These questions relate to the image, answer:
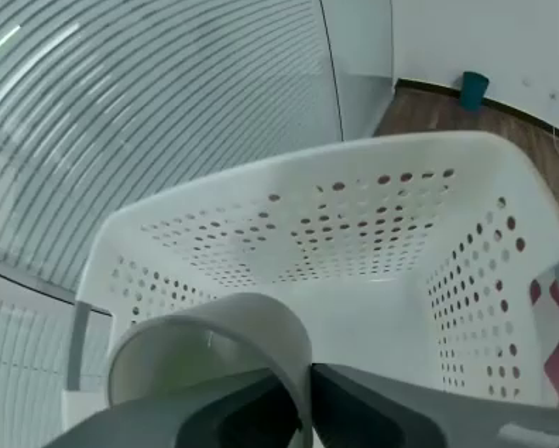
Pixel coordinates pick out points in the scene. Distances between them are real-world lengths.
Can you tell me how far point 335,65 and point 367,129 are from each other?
685 millimetres

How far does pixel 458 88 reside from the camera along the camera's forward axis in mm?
1423

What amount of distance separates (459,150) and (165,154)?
47.5cm

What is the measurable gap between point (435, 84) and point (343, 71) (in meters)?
1.417

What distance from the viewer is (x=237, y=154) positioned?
0.575 m

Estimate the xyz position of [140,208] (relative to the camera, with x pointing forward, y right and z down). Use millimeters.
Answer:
(183, -126, -17)

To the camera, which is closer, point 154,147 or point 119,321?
point 119,321

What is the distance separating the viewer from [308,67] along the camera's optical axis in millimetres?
682

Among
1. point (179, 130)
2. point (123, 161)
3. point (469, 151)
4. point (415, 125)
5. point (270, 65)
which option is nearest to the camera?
point (469, 151)

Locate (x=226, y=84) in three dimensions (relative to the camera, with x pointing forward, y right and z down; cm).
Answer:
(47.7, -13.0, -33.2)

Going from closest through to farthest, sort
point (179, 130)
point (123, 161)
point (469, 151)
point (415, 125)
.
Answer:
point (469, 151) < point (123, 161) < point (179, 130) < point (415, 125)

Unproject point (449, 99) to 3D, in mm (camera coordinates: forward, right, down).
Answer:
(1524, 1504, -1238)

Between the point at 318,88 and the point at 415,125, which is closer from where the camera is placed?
the point at 318,88

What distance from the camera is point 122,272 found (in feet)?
0.691

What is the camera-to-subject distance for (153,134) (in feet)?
1.273

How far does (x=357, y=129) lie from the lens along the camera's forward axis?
121.9 cm

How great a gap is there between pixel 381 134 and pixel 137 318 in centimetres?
175.0

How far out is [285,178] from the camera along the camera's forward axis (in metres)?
0.152

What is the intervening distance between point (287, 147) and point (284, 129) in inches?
2.52

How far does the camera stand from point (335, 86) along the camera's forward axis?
86.5cm

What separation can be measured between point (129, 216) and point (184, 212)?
64mm

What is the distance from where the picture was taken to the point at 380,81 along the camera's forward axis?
1.319 metres

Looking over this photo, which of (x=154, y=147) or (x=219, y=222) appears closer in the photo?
(x=219, y=222)
